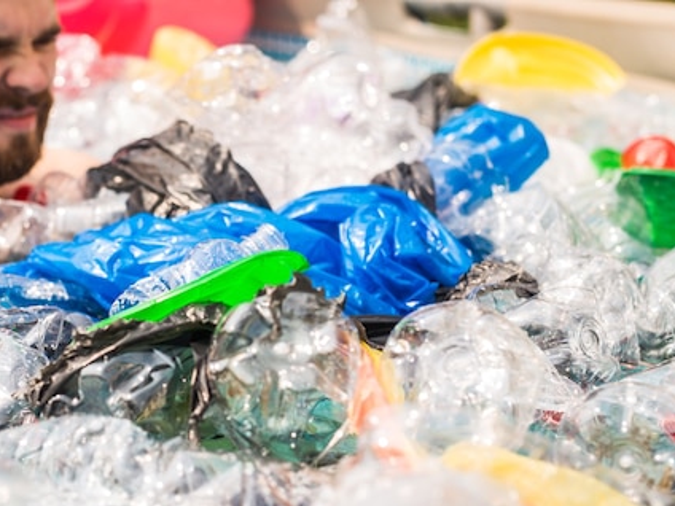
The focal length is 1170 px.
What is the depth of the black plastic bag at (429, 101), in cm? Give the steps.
Endpoints: (392, 94), (477, 100)
True size ≈ 28.5 cm
Size in the image = sqrt((477 - 392)^2 + (100 - 94)^2) = 85 px
Distance from the camera = focal length * true size / size in the image = 1170 * 28.5 / 85 = 392.3 cm
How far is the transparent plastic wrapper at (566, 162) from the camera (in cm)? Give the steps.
Endpoints: (524, 185), (598, 175)
True size ≈ 20.9 cm
Size in the image = sqrt((598 - 524)^2 + (185 - 175)^2) = 75 px
Distance from the camera = focal length * true size / size in the image = 1170 * 20.9 / 75 = 326.0 cm
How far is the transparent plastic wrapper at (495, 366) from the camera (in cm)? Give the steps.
Endpoints: (405, 316), (557, 417)
True size ≈ 27.8 cm
Size in the image = sqrt((557 - 405)^2 + (417 - 316)^2) = 182 px
Distance from the camera = focal length * true size / size in the image = 1170 * 27.8 / 182 = 178.7 cm
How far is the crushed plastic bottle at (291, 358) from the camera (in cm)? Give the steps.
Endpoints: (297, 275), (297, 462)
True size ≈ 27.2 cm
Size in the image = 462 - 275 = 187 px
Distance from the camera = focal length * true size / size in the image = 1170 * 27.2 / 187 = 170.2 cm
